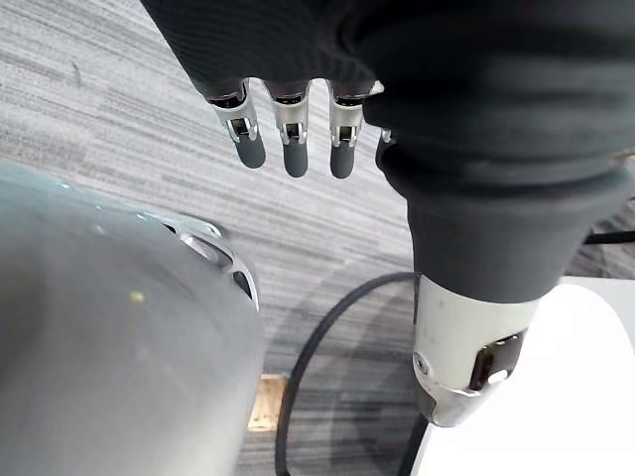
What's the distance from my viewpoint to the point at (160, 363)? That's 5.9 in.
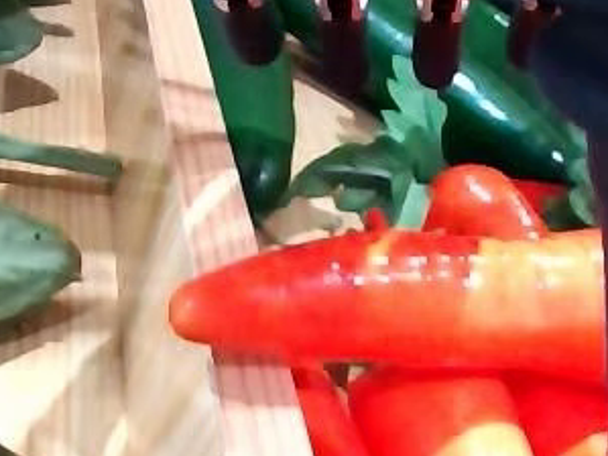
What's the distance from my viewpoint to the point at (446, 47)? That's 6.6 in.
